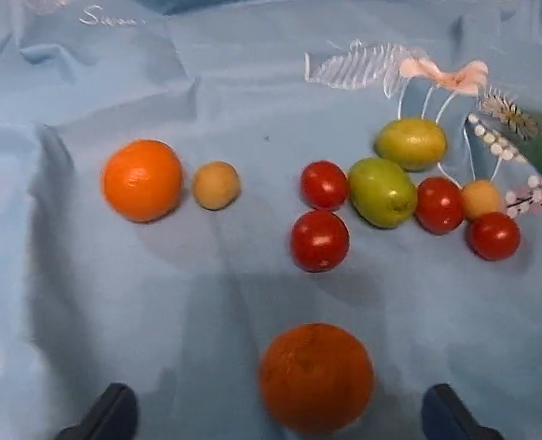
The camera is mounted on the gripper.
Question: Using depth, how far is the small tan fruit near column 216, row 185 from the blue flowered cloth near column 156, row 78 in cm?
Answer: 11.0 cm

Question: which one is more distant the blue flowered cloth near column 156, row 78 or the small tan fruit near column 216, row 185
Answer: the blue flowered cloth

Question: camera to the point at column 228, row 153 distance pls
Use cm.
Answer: 24.9 cm

